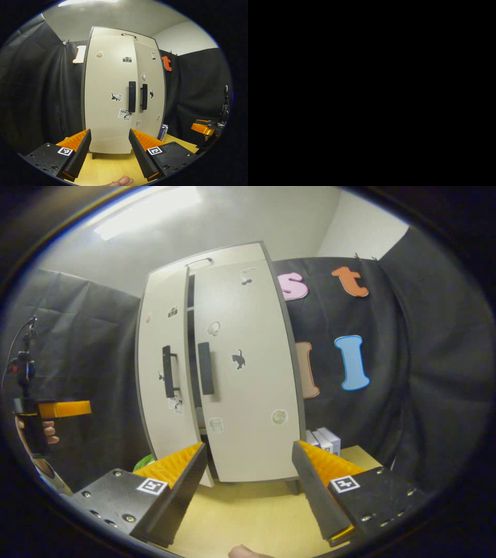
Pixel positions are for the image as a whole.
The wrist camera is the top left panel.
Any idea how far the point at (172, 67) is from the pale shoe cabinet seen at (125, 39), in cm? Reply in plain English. Just about 93.6 cm.
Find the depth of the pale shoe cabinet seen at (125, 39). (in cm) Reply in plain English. Approximately 37.2 cm.
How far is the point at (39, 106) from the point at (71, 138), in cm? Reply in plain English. Around 65.7 cm, point to point.
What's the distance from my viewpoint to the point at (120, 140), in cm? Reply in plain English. Maybe 34.1 cm.
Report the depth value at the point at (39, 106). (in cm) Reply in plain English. Close to 38.4 cm.
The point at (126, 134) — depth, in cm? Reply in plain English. That's 34.2 cm.
